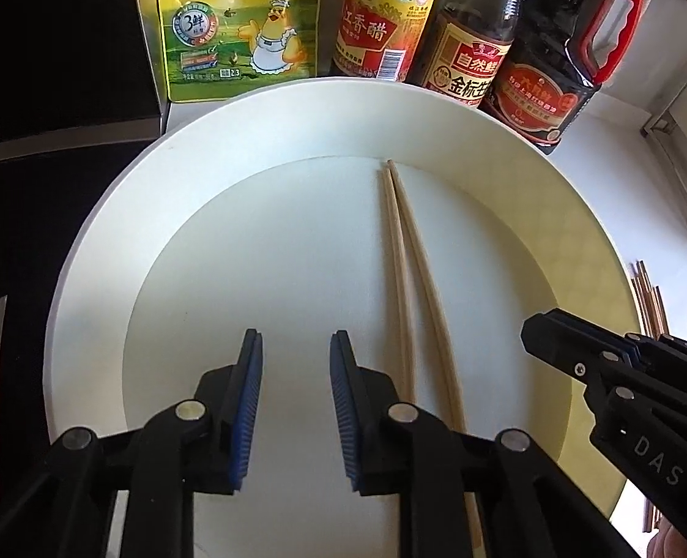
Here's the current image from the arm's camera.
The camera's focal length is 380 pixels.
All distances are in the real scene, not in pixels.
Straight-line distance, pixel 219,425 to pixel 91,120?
27.0 cm.
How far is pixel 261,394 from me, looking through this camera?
17.0 cm.
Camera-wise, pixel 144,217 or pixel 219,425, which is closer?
Pixel 219,425.
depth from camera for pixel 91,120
22.2 cm.
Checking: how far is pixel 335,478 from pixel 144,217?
15.5 cm.
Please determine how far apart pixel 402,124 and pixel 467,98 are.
10.0 cm.
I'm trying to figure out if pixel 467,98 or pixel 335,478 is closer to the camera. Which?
Pixel 335,478.
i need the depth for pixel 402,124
21.5 cm.
